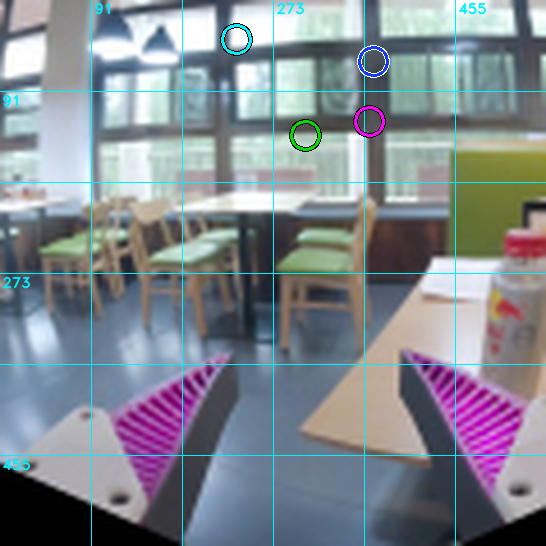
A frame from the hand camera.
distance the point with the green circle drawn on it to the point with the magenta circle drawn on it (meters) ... 0.5
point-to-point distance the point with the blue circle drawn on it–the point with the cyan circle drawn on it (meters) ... 1.2
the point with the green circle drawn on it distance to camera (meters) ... 3.2
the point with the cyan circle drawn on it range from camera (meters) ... 3.1
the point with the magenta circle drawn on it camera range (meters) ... 3.0
